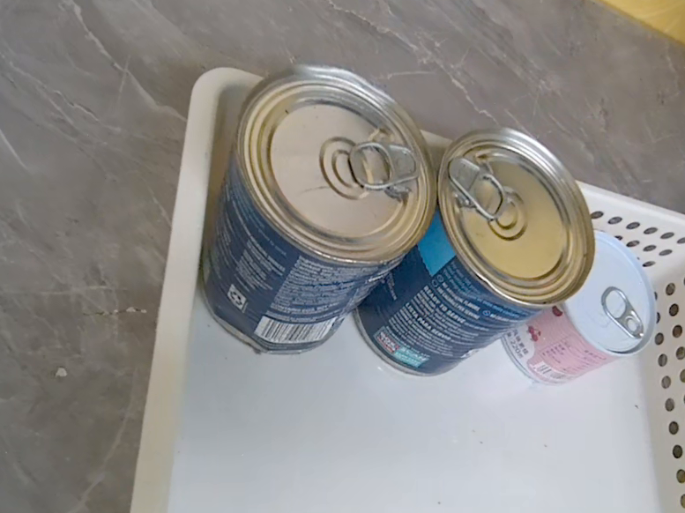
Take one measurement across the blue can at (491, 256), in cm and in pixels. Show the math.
Actual size ≈ 12.5 cm
Opposite edges: (426, 373), (550, 153)
Apparent size = √((550 − 426)² + (373 − 153)²) = 253 px
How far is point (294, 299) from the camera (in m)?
0.26
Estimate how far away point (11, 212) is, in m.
0.29
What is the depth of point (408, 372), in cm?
34.5
